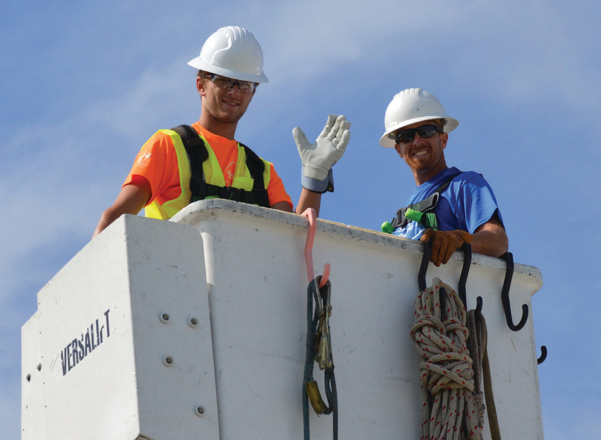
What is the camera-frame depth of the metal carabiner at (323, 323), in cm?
637.7
